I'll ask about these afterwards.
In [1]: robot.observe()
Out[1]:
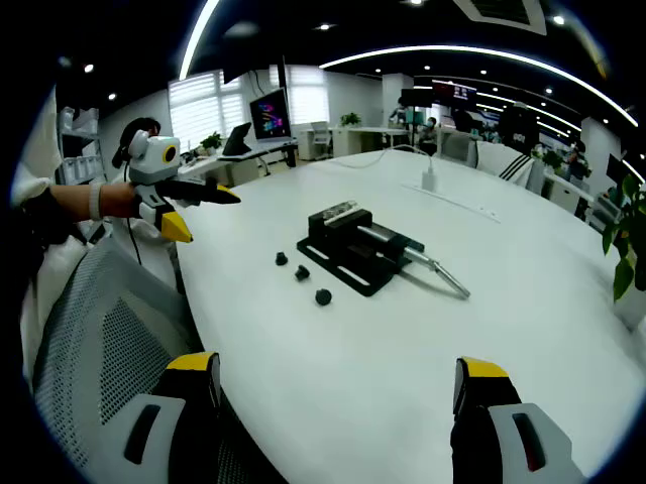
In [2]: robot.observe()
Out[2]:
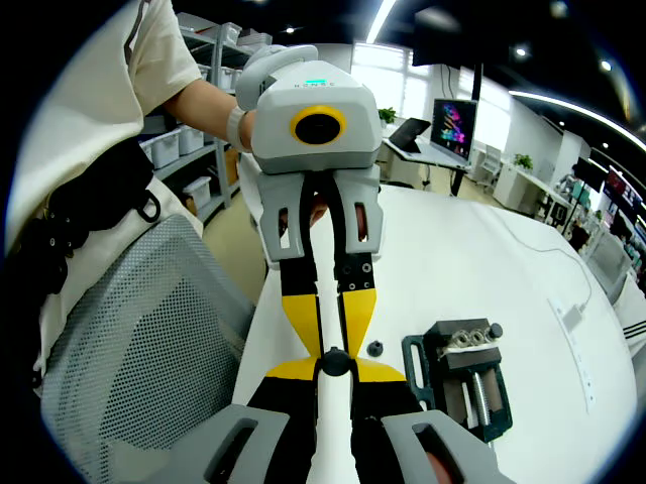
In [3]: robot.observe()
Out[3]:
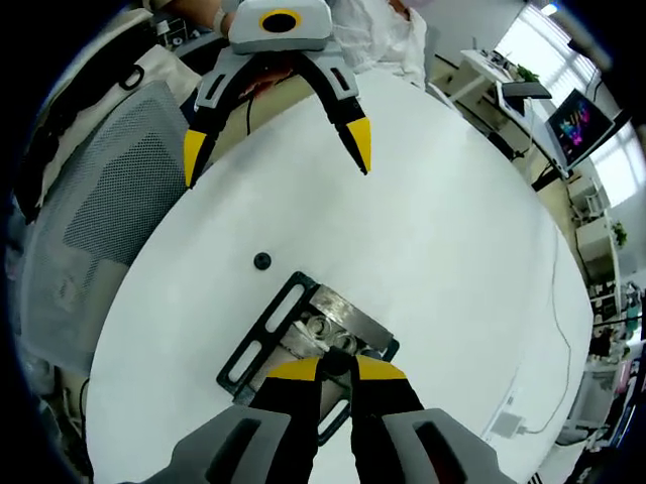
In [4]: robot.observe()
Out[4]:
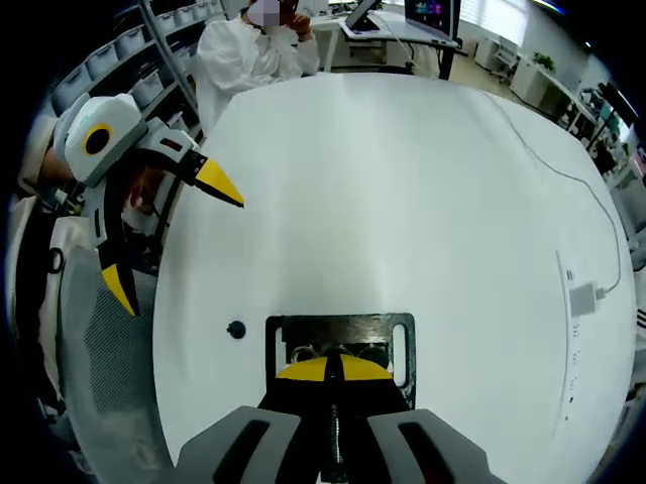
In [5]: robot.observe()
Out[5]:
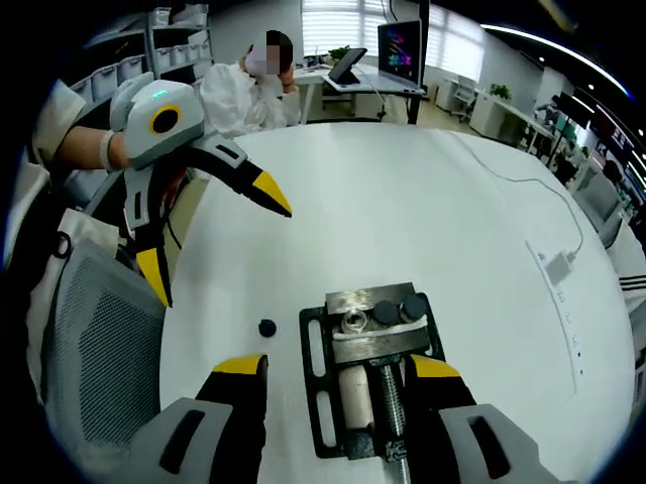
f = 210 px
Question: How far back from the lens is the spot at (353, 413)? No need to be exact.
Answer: about 14 cm

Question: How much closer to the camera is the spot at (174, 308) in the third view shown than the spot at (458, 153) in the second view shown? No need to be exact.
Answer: 44 cm

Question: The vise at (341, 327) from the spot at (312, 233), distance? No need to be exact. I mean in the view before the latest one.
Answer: about 11 cm

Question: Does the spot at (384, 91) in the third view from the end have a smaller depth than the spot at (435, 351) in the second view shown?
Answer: no

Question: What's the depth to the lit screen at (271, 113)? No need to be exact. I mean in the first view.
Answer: about 78 cm

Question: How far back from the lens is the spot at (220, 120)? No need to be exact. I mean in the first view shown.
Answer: about 335 cm

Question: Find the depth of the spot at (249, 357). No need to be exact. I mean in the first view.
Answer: about 18 cm

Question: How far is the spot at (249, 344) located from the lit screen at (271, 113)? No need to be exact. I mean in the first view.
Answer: about 97 cm

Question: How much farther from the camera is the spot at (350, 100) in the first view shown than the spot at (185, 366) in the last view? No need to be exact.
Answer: 441 cm

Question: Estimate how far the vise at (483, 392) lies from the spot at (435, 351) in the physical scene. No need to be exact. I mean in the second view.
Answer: about 8 cm

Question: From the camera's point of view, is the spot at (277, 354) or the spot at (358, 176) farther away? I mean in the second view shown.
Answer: the spot at (277, 354)

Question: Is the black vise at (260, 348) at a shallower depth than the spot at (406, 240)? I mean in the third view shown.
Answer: yes

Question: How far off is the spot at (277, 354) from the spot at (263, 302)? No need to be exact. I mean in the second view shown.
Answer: about 8 cm

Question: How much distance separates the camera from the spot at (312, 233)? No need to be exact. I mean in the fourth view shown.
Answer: about 22 cm

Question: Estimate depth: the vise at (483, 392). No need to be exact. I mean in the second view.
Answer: about 14 cm

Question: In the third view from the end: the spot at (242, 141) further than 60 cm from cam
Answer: no

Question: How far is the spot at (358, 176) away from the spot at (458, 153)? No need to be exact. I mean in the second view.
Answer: about 74 cm

